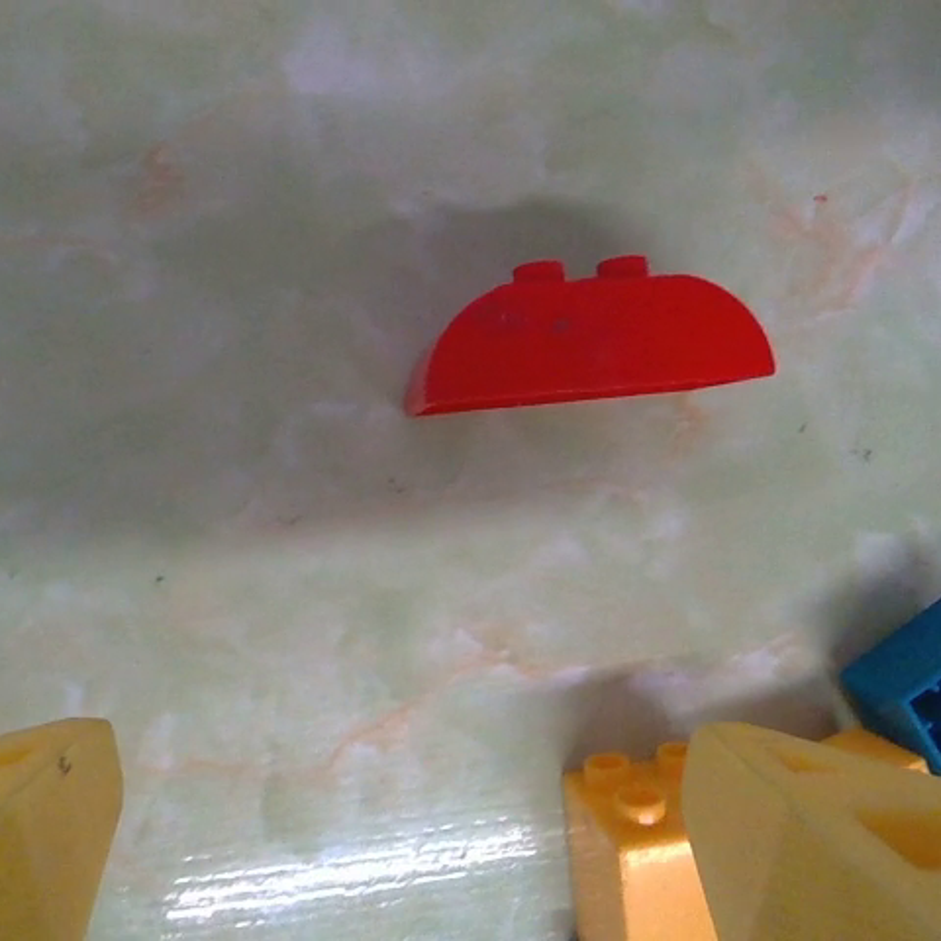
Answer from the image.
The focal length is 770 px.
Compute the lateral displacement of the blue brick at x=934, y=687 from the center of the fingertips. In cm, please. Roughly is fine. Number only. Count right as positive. 11
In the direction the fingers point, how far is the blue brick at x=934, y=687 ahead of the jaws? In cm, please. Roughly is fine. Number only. 5
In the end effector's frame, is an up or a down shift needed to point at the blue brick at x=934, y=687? down
